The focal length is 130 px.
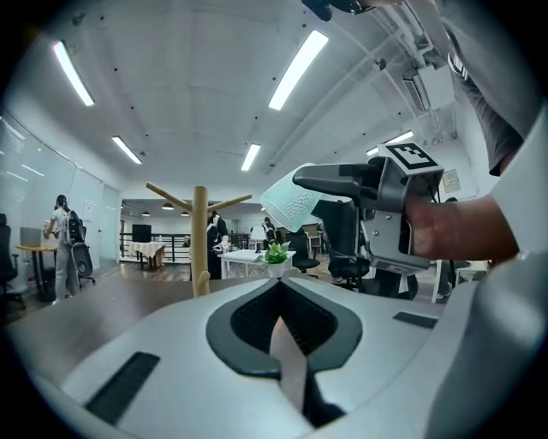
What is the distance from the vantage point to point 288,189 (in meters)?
0.182

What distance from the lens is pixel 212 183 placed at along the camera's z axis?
13.734 ft

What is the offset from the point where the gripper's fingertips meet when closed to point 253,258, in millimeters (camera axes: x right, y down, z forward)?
(-248, 427, 1290)

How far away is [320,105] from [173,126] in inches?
138.40

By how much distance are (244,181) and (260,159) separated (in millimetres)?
1023

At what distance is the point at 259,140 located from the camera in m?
3.360

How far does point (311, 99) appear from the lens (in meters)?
2.051

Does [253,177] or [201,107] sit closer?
[201,107]

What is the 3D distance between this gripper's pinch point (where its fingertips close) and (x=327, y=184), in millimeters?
112

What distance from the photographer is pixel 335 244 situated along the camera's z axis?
0.185m

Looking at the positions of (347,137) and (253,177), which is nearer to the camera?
(347,137)

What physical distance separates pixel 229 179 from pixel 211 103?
264.6cm

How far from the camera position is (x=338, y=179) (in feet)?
0.453

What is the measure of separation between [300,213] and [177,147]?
4.689m

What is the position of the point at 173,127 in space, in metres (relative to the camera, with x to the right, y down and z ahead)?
(-2.590, -2.255, 2.386)

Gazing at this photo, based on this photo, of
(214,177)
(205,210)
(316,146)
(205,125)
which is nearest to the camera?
(205,210)

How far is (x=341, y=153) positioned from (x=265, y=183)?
9.721ft

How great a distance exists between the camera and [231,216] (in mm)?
5806

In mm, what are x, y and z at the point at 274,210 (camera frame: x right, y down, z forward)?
(-1, -8, 187)

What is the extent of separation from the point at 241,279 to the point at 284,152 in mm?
3770

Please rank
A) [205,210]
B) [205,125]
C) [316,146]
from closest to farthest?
[205,210]
[205,125]
[316,146]

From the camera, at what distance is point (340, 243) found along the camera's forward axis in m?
0.181

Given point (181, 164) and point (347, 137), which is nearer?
point (347, 137)

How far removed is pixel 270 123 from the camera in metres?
2.791

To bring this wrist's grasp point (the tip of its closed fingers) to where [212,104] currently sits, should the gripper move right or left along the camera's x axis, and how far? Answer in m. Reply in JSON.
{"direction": "left", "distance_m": 1.338}

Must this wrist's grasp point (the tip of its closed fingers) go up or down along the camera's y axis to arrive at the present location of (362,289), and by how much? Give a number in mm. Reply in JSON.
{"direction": "down", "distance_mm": 648}

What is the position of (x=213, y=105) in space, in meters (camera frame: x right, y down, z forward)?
(-1.321, -2.381, 2.107)
